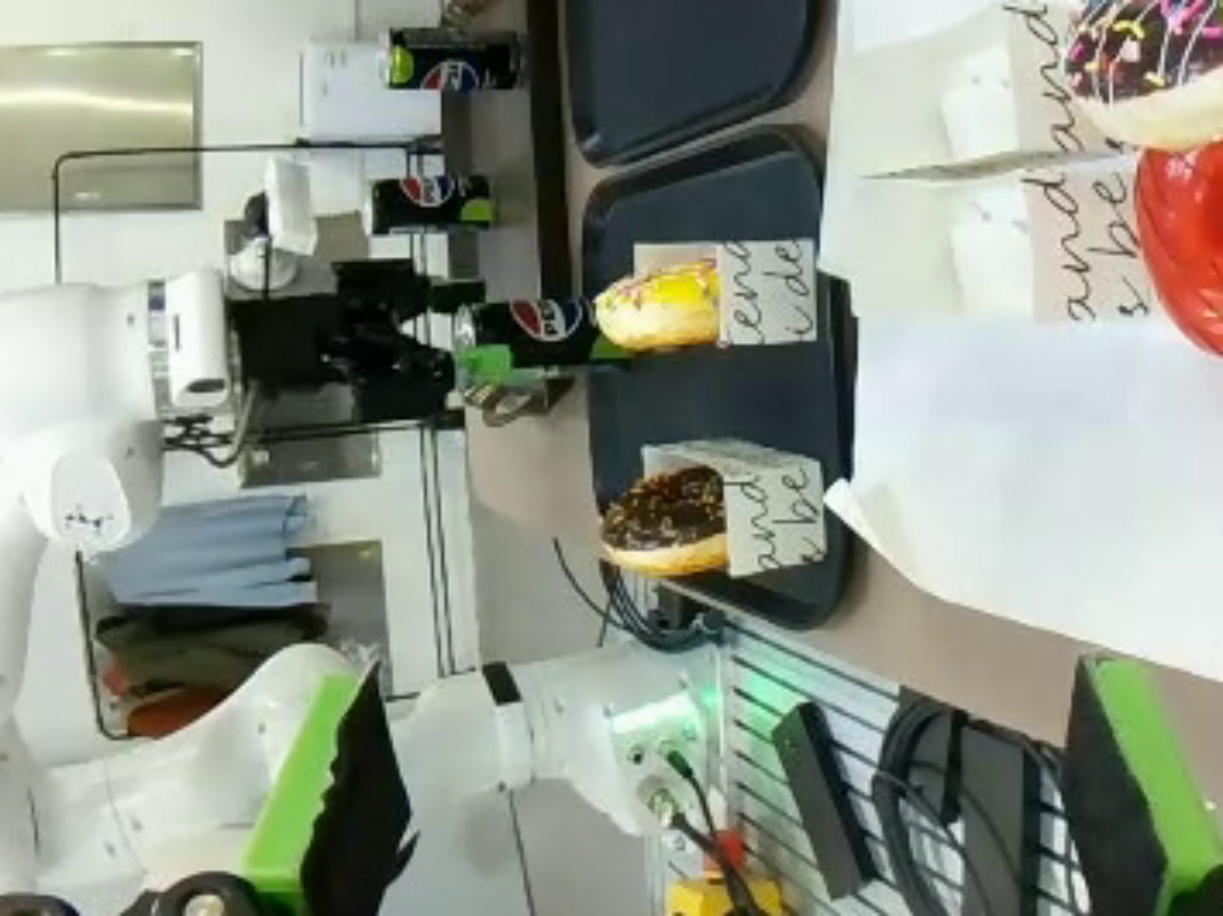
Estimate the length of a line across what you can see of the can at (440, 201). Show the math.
Real size ≈ 11.3 cm
Edge pixels: (368, 209), (491, 197)
Size in the image = √((491 - 368)² + (209 - 197)²) = 124 px
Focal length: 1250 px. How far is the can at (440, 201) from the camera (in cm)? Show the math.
Distance from the camera = focal length · real size / size in the image = 1250 · 11.3 / 124 = 113.9 cm
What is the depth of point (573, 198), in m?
0.940
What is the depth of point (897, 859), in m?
0.835
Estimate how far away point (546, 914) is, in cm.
464.2
